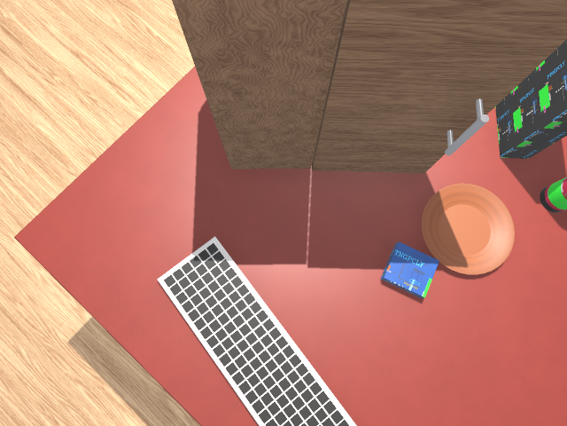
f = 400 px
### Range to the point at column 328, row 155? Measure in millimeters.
That's 716 millimetres.

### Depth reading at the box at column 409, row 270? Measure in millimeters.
729 millimetres or so.

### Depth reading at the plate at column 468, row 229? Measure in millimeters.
About 768 millimetres.

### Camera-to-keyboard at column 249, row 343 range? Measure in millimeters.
Maybe 705 millimetres.

